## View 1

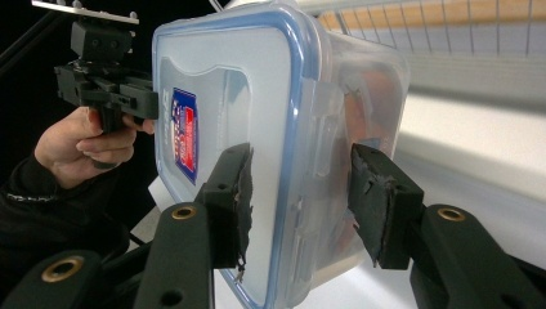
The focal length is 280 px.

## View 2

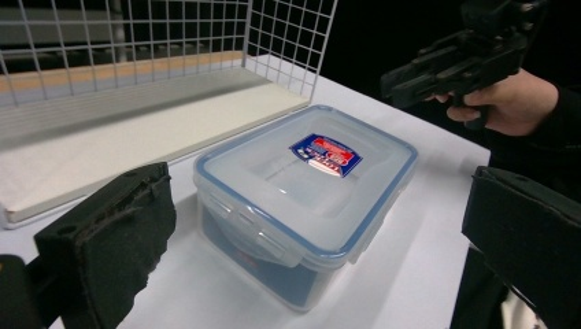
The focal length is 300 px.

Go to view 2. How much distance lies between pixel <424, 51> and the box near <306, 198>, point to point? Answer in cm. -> 25.0 cm
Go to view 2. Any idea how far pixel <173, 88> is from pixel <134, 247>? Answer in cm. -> 38.7 cm
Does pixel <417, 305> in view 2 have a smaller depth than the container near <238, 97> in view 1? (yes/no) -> no
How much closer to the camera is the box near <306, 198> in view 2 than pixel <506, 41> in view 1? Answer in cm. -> 11.7 cm
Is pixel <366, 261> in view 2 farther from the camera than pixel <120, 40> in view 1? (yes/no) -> no
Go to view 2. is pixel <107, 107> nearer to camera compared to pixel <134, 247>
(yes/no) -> no
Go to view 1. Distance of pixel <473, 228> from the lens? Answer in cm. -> 6.3 cm
